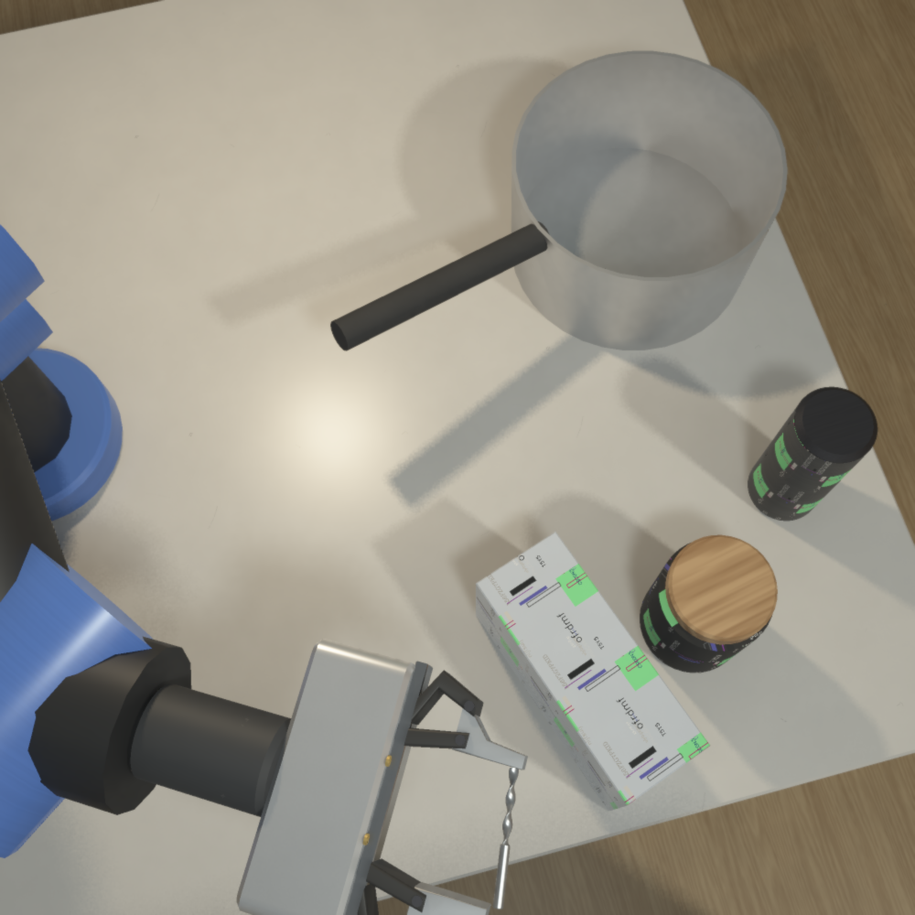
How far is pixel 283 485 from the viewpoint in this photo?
0.811m

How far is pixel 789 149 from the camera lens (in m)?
1.655

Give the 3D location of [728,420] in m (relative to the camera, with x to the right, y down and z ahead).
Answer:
(0.211, -0.029, 0.824)

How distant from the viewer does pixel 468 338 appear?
0.852 metres

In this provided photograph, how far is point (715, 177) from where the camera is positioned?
88.6cm

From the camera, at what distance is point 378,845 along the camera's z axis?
1.516ft

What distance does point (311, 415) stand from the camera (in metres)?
0.831

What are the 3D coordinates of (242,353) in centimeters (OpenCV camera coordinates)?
(-17.2, -8.3, 85.1)

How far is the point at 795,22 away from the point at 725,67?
6.00 inches

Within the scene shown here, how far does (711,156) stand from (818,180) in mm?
855

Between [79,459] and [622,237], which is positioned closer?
[79,459]

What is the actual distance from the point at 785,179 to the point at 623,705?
0.394m

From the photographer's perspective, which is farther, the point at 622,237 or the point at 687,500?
the point at 622,237

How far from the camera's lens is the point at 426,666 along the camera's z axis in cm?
48.1

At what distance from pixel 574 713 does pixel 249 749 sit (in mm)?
249

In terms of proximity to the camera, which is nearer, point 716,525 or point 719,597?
point 719,597

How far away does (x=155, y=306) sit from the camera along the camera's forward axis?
0.867 meters
